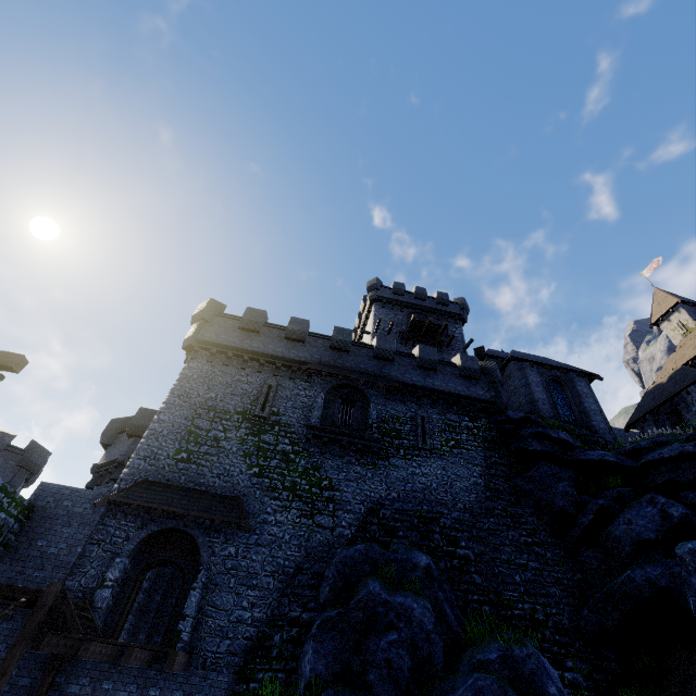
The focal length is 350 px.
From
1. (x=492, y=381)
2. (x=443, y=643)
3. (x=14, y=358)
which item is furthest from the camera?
(x=492, y=381)

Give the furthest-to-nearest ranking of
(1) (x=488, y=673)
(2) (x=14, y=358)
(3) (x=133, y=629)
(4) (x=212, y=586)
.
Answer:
(3) (x=133, y=629) → (4) (x=212, y=586) → (1) (x=488, y=673) → (2) (x=14, y=358)

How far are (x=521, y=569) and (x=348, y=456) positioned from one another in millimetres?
9342

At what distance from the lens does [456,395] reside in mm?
22438

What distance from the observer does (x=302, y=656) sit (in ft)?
36.3

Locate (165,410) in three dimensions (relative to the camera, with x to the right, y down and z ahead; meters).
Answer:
(-9.55, 3.28, 18.25)

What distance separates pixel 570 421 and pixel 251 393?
809 inches

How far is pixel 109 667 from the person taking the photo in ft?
38.0

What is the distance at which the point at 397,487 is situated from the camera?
17.9 metres

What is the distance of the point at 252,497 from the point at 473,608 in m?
10.4

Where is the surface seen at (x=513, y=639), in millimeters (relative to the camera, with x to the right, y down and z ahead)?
(5272, 9282, 11062)

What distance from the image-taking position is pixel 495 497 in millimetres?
18375

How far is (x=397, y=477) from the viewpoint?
1822cm

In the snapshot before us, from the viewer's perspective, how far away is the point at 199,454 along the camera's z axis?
17.1 meters

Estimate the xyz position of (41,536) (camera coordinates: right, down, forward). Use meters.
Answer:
(-11.94, 7.36, 13.58)

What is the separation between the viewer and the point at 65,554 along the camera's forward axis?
1337cm

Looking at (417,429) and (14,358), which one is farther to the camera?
(417,429)

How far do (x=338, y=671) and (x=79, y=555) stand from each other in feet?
35.3

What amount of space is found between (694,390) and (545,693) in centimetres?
2436

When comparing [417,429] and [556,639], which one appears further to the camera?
[417,429]

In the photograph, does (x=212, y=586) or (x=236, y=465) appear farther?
(x=236, y=465)

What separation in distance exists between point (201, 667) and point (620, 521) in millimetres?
18269

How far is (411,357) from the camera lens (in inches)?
940
